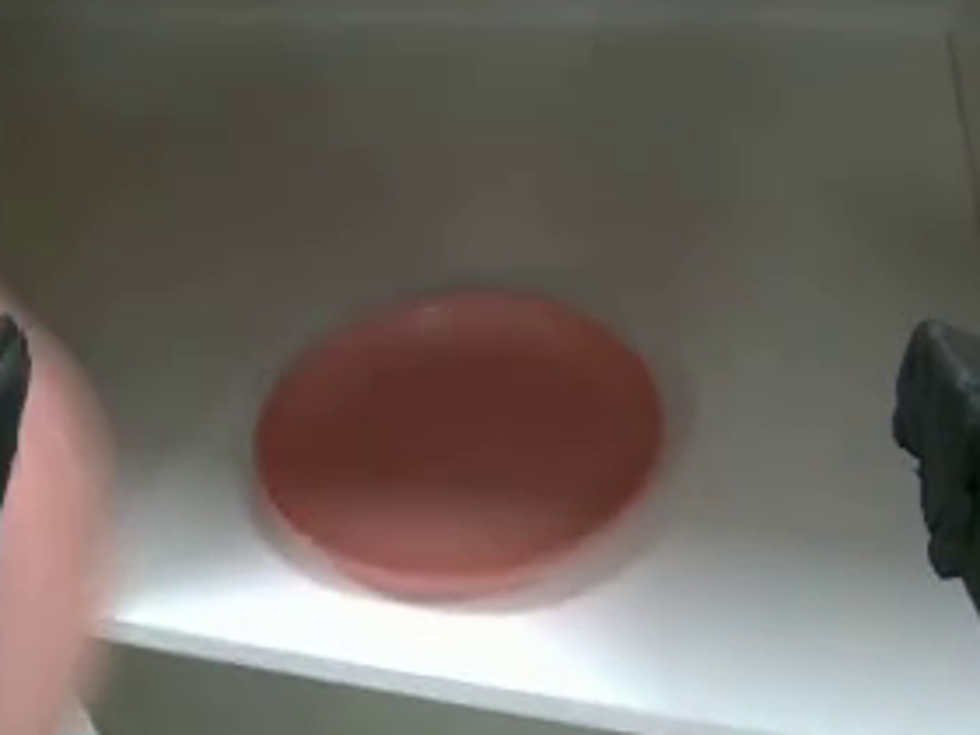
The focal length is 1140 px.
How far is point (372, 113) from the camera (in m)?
0.636
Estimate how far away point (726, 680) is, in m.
0.373
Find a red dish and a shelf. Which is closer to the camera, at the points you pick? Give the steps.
Red dish: at (453, 439), depth ≈ 44.6 cm
Shelf: at (747, 705), depth ≈ 36.6 cm
Comparison: 36.6 < 44.6
Closer to the camera: shelf
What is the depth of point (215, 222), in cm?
58.3
